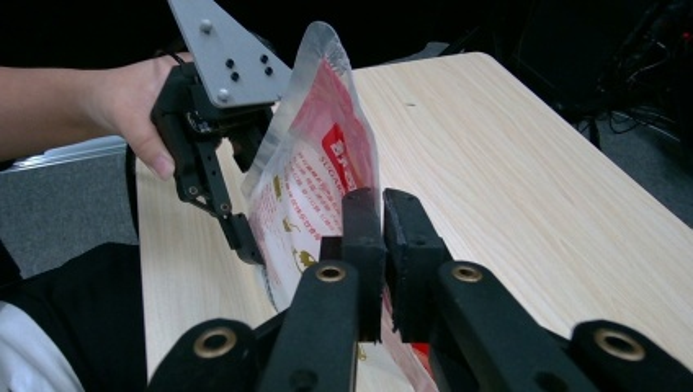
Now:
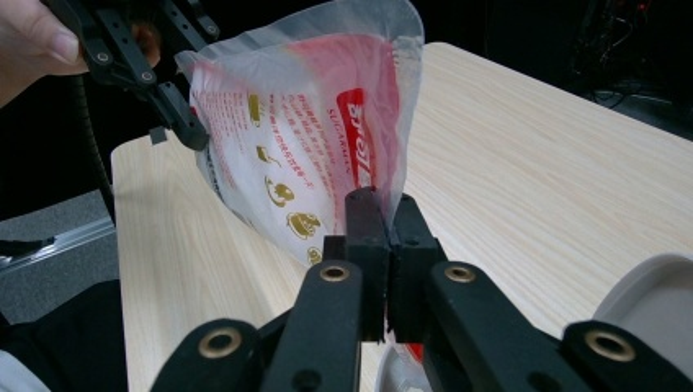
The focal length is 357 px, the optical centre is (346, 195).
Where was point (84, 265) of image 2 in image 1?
[74, 183]
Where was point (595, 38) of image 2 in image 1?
[630, 57]
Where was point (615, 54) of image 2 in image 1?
[643, 78]
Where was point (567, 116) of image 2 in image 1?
[592, 179]
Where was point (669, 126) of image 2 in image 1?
[670, 164]
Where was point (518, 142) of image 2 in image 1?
[541, 199]
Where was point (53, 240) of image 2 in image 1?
[43, 151]
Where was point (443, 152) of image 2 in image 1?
[468, 193]
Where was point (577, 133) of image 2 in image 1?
[598, 200]
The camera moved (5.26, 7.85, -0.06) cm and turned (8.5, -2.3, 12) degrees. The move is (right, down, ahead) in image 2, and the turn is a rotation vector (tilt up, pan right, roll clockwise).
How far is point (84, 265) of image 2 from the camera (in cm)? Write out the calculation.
Same point in image 1: (74, 183)
Lens distortion: small
Without the rotation = (74, 183) rotated by (-8.5, 2.3, -12) degrees = (100, 290)
Parallax in y = 290 − 265 = 25 px
Pixels from centre = 290 − 195 = 95 px
Depth = (focal length × move down − pixels from centre × move ahead) / parallax = (357 × 7.85 − 95 × (-0.06)) / 25 = (2802.45 − (-5.7)) / 25 = 2808.15 / 25 = 112.3 cm
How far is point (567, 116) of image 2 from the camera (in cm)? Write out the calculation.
Same point in image 1: (592, 179)
Lens distortion: small
Without the rotation = (592, 179) rotated by (-8.5, 2.3, -12) degrees = (609, 178)
Parallax in y = 178 − 116 = 62 px
Pixels from centre = 178 − 195 = -17 px
Depth = (focal length × move down − pixels from centre × move ahead) / parallax = (357 × 7.85 − (-17) × (-0.06)) / 62 = (2802.45 − 1.02) / 62 = 2801.43 / 62 = 45.2 cm
